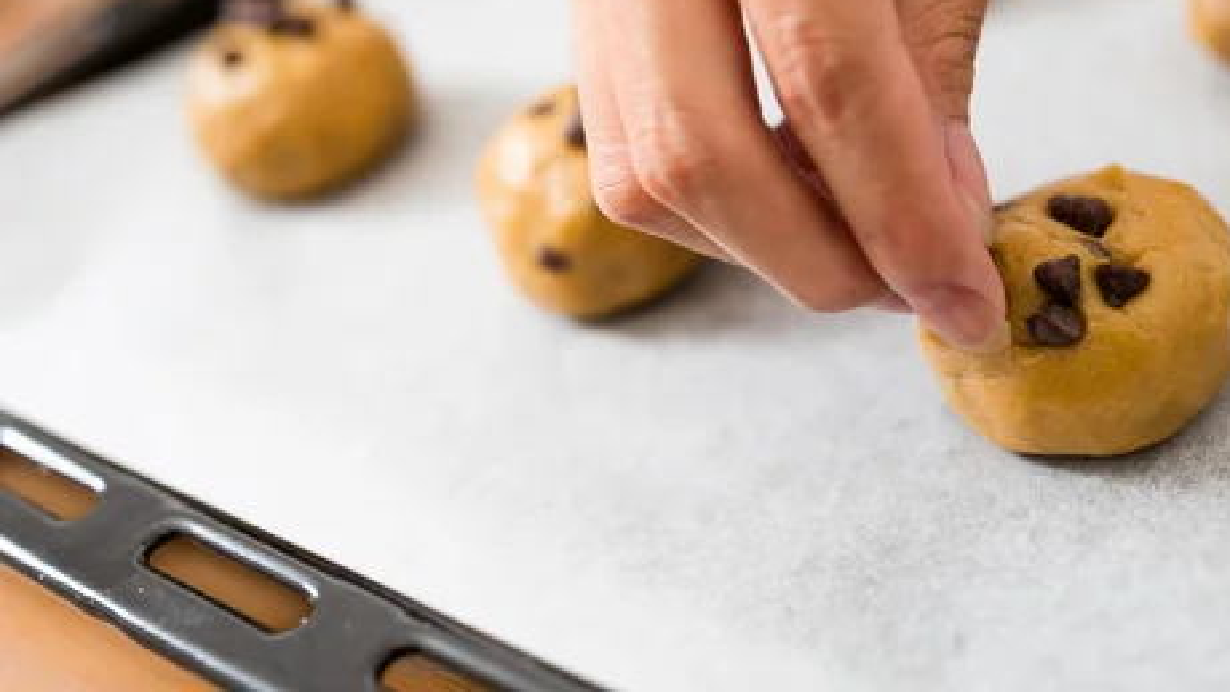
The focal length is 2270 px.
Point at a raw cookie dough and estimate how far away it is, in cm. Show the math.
Position in the image: (1102, 319)
Edge pixels: (990, 439), (1207, 204)
Size in the image = √((1207 − 990)² + (439 − 204)²) = 320 px
Real size ≈ 4.7 cm
Depth = focal length × real size / size in the image = 2270 × 4.7 / 320 = 33.3 cm
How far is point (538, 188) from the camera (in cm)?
39.2
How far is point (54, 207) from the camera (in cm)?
44.5
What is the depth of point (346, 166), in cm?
43.9
